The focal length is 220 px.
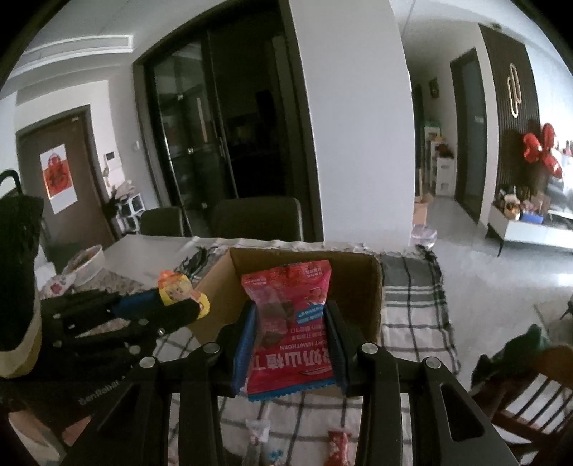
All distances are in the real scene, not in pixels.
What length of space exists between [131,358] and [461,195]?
3.56 meters

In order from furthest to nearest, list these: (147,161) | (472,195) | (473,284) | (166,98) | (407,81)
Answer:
1. (472,195)
2. (147,161)
3. (166,98)
4. (473,284)
5. (407,81)

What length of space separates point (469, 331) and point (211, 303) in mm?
1425

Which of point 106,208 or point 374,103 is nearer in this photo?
point 374,103

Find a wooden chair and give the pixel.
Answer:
[529,386]

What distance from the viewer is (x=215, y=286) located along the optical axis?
31.4 centimetres

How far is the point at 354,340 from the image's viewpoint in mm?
81

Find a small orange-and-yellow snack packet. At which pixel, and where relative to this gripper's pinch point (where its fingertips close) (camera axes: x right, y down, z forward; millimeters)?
(180, 290), offset (-84, -3, 23)

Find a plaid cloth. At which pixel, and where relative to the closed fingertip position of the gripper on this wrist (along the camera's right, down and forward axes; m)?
(415, 315), offset (0.230, 0.090, 0.216)

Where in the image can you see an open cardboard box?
(372,286)

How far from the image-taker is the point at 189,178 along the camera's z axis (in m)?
1.76

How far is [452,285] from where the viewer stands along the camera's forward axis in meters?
1.27

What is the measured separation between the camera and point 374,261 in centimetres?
27.3

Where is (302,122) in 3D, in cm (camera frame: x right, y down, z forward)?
(7.5, -71.6, 113.3)

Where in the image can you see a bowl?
(85, 265)

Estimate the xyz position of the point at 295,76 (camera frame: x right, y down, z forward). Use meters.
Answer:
(0.031, -0.971, 0.987)

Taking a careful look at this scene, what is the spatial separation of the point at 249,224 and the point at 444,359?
2.247 ft

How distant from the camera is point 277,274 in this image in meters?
0.13

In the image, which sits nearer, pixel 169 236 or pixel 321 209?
pixel 169 236

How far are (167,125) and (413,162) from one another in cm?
194.1

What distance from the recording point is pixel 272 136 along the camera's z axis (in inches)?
56.22

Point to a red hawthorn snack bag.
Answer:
[290,322]

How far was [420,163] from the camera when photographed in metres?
2.94
